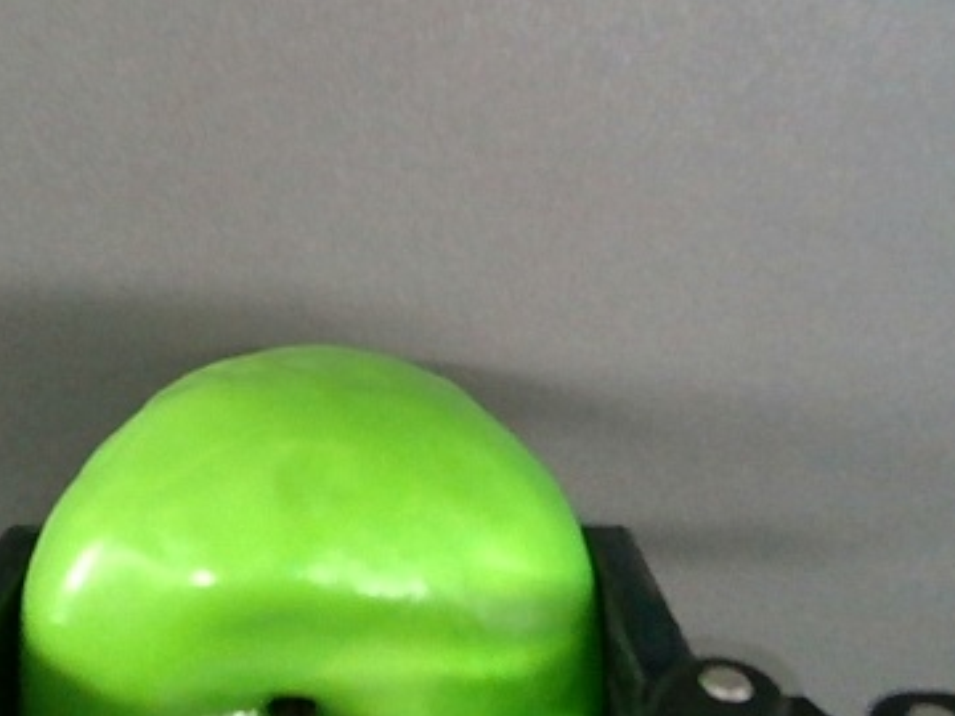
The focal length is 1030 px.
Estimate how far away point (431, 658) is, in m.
0.12
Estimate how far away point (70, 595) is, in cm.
12.3
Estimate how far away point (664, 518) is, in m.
0.19
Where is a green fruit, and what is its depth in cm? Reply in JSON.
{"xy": [309, 600], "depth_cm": 12.1}
